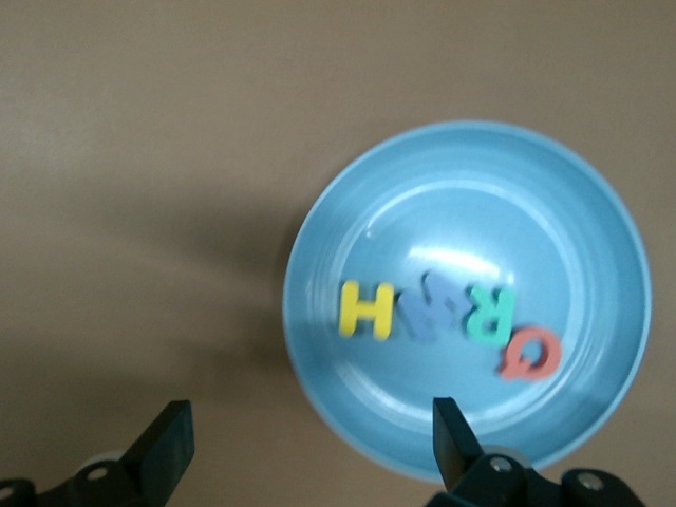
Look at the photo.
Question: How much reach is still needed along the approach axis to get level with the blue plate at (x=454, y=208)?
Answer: 8.3 centimetres

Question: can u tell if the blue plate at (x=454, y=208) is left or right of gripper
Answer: right

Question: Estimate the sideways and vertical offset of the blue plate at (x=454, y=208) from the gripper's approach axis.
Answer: right by 7.8 centimetres, then up by 7.8 centimetres

